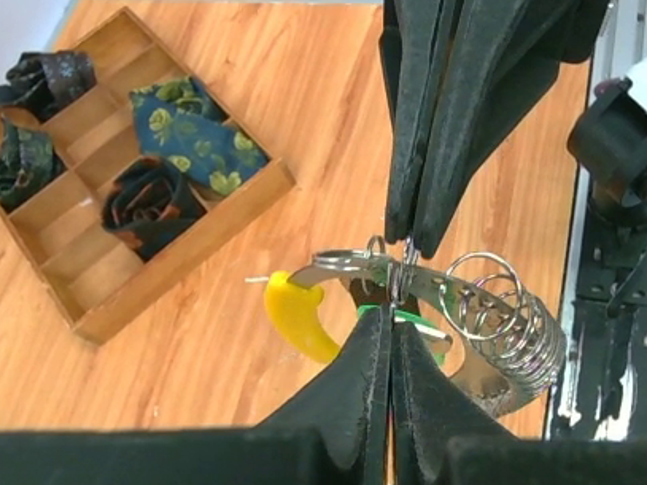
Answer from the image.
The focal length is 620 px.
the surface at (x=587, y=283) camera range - 21 inches
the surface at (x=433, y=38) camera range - 5 inches
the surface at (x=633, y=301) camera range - 20 inches
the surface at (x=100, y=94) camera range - 30 inches
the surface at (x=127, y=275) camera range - 27 inches
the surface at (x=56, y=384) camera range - 26 inches
